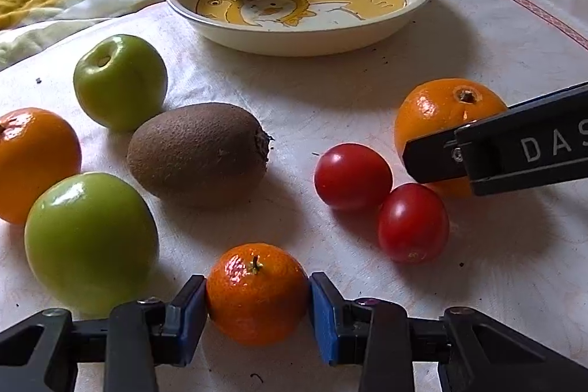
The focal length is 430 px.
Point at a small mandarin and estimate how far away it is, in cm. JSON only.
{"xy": [257, 300], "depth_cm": 12.8}
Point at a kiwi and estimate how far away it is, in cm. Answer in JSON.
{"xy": [200, 153], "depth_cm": 18.0}
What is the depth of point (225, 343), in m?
0.16
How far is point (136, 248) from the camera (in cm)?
15.4
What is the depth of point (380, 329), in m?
0.09
